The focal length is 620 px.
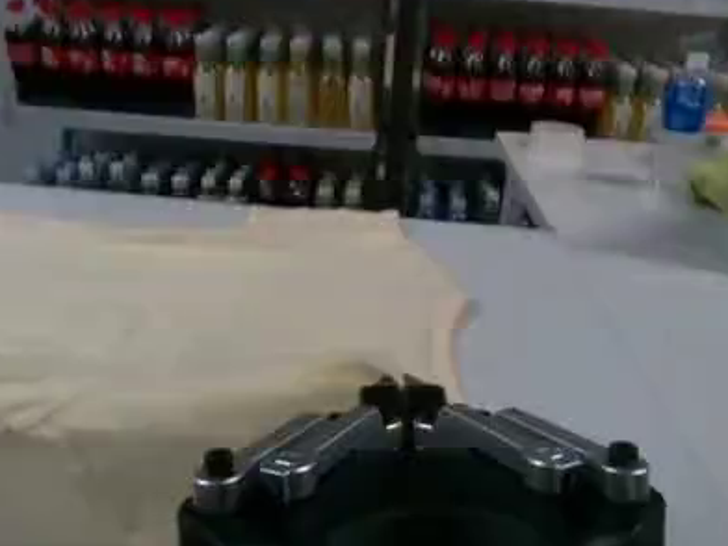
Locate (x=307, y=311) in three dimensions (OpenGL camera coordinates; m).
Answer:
(-0.047, -0.032, -0.523)

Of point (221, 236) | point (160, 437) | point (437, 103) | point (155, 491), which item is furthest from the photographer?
point (437, 103)

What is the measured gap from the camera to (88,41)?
4.639ft

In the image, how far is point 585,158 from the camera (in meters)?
1.121

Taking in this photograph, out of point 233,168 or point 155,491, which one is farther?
point 233,168

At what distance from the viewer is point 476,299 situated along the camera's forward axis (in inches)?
22.21

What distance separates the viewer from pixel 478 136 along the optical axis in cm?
143.4

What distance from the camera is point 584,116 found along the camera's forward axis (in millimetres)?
1443

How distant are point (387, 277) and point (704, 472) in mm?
313

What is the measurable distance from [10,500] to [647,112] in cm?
147.1

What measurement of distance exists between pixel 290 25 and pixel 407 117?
568 millimetres

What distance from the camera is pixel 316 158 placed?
166.4cm

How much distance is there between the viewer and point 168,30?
1409 millimetres

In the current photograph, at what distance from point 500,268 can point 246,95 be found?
998mm

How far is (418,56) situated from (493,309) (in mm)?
888

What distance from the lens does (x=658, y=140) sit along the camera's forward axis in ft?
3.128

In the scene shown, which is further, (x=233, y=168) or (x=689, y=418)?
(x=233, y=168)

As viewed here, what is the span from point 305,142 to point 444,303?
0.977 meters

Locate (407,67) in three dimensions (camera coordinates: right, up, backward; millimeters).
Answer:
(94, 435, -1296)

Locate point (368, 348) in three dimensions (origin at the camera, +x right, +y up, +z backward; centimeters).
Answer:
(0.4, -5.8, -47.5)

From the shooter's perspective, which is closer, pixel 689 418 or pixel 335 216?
pixel 689 418

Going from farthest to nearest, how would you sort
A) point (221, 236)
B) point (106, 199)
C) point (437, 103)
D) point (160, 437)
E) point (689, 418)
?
point (437, 103)
point (106, 199)
point (221, 236)
point (689, 418)
point (160, 437)

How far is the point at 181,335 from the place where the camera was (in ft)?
1.564
